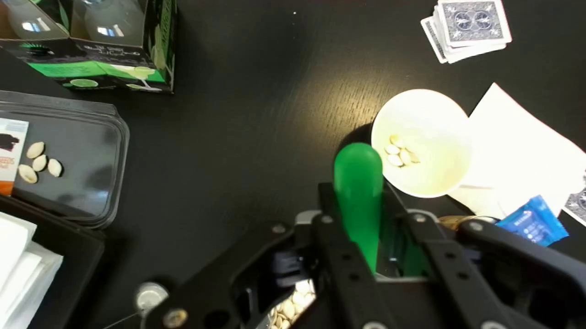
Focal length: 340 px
- Quick one: depth of the seeds at 293,307?
A. 21.9 centimeters
B. 33.6 centimeters
- B
- Please determine how far apart the green spoon at 358,175 and the seeds at 293,307 are.
A. 44.2 centimeters
B. 6.6 centimeters
C. 12.5 centimeters
D. 23.5 centimeters
- D
- Which sits further from the lens, pixel 23,244 or the green spoon at 358,175?
A. the green spoon at 358,175
B. pixel 23,244
- B
- Judging from the image, how far is pixel 452,201 from pixel 551,196?
A. 29.2 centimeters
B. 42.9 centimeters
C. 19.8 centimeters
D. 13.5 centimeters
- D
